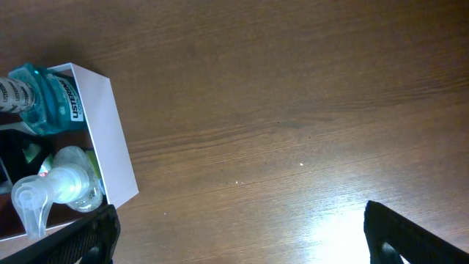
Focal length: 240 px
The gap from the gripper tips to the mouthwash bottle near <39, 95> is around 26.0 cm.
